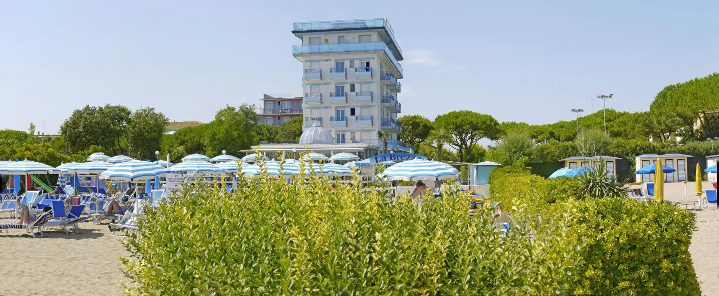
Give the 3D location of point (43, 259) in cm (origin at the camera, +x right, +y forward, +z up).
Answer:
(-586, 1109, -206)

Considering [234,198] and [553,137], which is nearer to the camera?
[234,198]

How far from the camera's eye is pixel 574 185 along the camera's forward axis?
13.3 metres

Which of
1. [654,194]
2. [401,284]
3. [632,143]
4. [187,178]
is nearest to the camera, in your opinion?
[401,284]

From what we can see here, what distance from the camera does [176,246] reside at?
4309 mm

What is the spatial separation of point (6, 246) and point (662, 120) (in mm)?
64407

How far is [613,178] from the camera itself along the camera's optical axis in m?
14.1

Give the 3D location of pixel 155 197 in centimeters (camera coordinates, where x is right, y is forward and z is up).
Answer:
(-605, 1775, -148)

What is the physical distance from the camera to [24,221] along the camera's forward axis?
14.4 m

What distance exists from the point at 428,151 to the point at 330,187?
2172 inches

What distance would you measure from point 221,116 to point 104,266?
53646 mm

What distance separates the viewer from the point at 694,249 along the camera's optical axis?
11305 mm

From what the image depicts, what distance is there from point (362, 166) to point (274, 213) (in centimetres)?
3268

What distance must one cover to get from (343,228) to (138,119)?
53.9 metres

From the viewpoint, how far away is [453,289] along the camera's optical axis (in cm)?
328

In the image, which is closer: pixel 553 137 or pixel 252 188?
pixel 252 188

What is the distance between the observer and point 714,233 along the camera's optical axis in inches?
536

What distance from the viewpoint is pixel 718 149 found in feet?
152

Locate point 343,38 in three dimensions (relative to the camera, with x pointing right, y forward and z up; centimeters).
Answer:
(-159, 5903, 1078)

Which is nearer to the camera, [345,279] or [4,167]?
[345,279]

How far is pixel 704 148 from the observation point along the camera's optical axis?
153ft

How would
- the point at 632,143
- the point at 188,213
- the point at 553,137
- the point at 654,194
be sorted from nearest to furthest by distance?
the point at 188,213 < the point at 654,194 < the point at 632,143 < the point at 553,137

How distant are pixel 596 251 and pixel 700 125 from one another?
216ft
